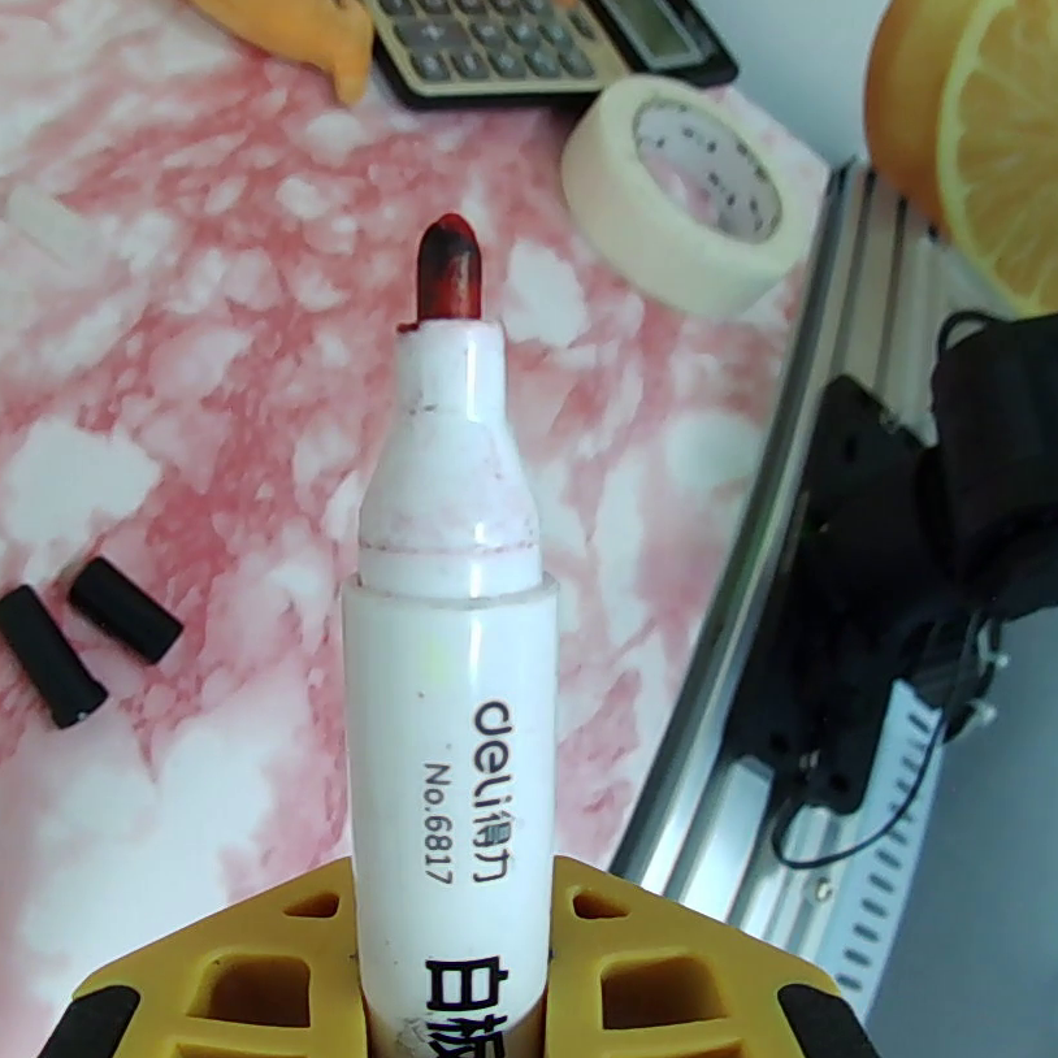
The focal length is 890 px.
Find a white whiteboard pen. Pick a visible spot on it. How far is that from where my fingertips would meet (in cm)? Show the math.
Where the fingertips would meet: at (406, 863), depth ≈ 9.2 cm
White whiteboard pen: at (451, 601), depth ≈ 5.9 cm
Ahead = object depth − fingertip depth = 5.9 − 9.2 = -3.3 cm
Right of the fingertips ≈ 0.5 cm
Down from the fingertips ≈ -3.6 cm
Total distance = √(ahead² + right² + down²) = √((-3.3)² + 0.5² + (-3.6)²) = 4.9 cm
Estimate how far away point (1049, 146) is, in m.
0.427
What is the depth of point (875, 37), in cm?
44.4
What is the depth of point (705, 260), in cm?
34.5
